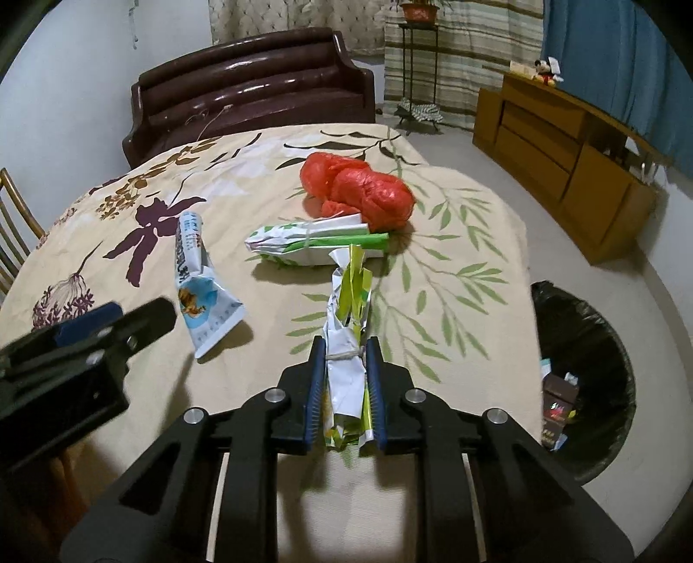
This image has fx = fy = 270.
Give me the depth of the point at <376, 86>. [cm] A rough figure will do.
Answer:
Around 203 cm.
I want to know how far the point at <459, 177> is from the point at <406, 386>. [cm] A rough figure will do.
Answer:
About 22 cm apart.
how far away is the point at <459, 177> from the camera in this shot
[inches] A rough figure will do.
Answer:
Close to 9 in.
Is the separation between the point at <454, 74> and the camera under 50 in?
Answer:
no
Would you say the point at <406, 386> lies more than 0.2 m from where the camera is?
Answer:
no
